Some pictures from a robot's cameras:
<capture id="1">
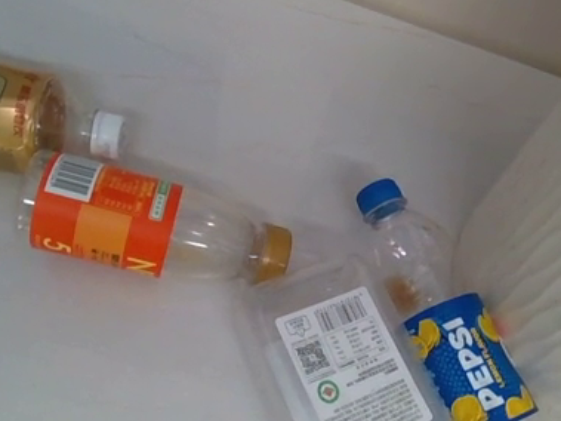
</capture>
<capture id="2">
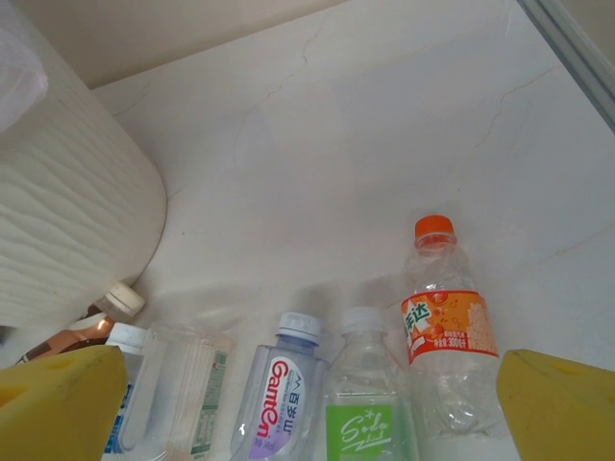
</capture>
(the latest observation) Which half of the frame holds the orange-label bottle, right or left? Right.
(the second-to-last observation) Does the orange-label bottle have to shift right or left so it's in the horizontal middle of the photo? Right.
